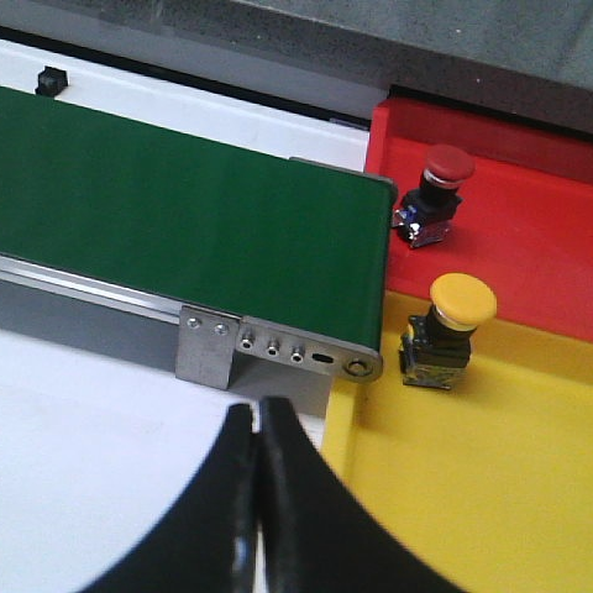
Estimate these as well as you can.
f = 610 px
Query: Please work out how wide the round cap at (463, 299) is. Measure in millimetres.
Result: 35 mm
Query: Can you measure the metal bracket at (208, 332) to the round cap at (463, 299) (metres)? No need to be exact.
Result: 0.15 m
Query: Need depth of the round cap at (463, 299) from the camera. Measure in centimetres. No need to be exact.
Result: 35 cm
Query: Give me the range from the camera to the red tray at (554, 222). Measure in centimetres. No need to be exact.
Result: 53 cm
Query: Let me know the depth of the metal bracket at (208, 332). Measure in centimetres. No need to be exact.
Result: 34 cm
